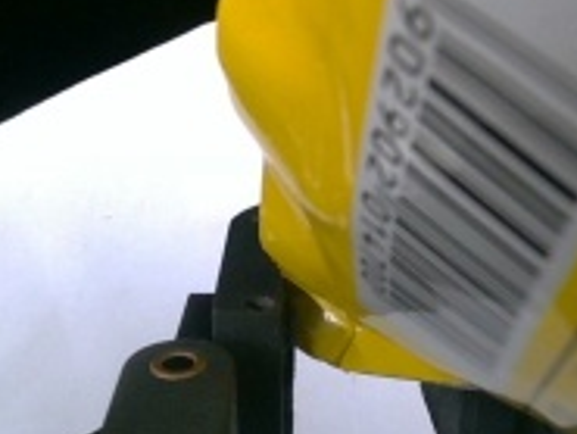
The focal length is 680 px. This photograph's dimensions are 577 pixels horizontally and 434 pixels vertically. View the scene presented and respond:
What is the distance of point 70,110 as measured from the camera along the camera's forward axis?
14.28 inches

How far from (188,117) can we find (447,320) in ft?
0.933

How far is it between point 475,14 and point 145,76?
34.2 cm

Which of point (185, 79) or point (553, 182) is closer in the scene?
point (553, 182)

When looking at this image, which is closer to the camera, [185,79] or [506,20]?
[506,20]

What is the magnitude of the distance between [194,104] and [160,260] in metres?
0.097

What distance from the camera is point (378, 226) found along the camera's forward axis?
0.207 feet

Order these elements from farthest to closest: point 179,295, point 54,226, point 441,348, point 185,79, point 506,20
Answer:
point 185,79
point 54,226
point 179,295
point 441,348
point 506,20

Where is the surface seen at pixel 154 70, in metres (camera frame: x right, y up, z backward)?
(-0.072, 0.079, -0.368)

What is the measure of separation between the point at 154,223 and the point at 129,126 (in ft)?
0.234

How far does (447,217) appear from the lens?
56 millimetres

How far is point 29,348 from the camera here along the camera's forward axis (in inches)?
10.55

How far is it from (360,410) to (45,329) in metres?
0.133

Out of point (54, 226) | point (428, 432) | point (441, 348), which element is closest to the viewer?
point (441, 348)

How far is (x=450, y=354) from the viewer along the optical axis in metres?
0.070

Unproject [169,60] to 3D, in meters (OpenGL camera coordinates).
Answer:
(-0.064, 0.085, -0.371)

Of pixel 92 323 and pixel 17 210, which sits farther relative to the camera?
pixel 17 210

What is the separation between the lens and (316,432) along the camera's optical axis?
21.8cm

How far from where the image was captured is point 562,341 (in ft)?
0.179

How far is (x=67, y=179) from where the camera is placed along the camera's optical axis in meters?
0.327

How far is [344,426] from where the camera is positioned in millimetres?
217

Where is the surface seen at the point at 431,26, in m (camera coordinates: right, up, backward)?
(0.010, 0.013, -0.046)
